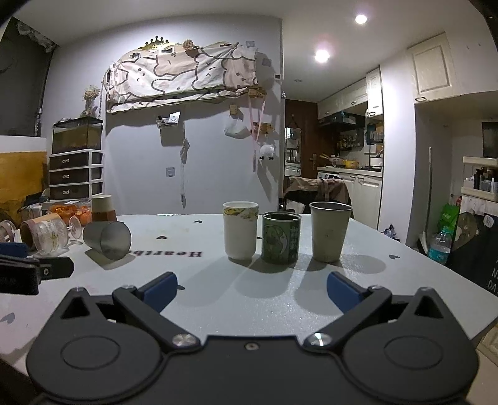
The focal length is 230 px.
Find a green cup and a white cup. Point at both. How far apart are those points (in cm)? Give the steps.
Green cup: pixel (280, 226), depth ≈ 40.0 cm
White cup: pixel (239, 214), depth ≈ 39.8 cm
Gap in the image plane ≈ 7.4 cm
Depth gap = 40.0 - 39.8 = 0.2 cm
Distance = √(gap in the image plane² + depth gap²) = √(7.4² + 0.2²) = 7.4 cm
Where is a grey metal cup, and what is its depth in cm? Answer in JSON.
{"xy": [109, 238], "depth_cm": 37.5}
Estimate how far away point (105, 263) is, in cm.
37.2
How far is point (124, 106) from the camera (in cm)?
114.1
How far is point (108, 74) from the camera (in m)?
1.083
